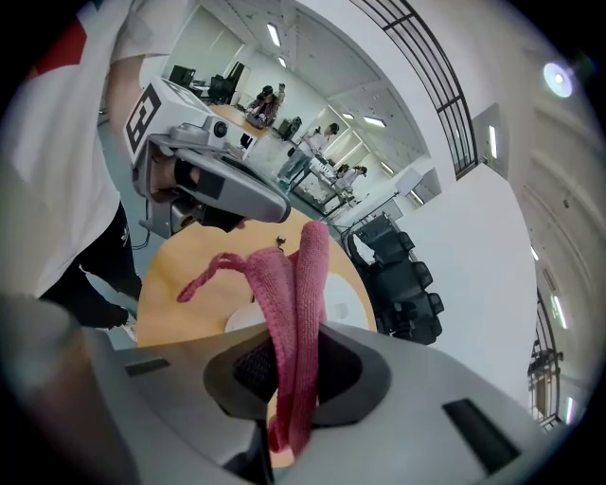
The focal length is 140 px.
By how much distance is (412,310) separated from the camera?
69.80 inches

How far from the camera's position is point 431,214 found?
241.2cm

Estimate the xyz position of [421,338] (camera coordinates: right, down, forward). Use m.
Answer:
(1.961, 1.493, 1.669)

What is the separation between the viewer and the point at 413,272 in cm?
161.7

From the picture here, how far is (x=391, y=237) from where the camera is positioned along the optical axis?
219.7cm

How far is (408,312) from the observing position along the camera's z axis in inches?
70.92

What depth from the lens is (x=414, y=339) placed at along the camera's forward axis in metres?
1.708

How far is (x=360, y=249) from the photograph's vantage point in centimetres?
201.6

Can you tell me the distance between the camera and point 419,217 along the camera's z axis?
2615 mm

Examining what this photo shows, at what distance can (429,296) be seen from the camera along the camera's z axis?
1.671 meters
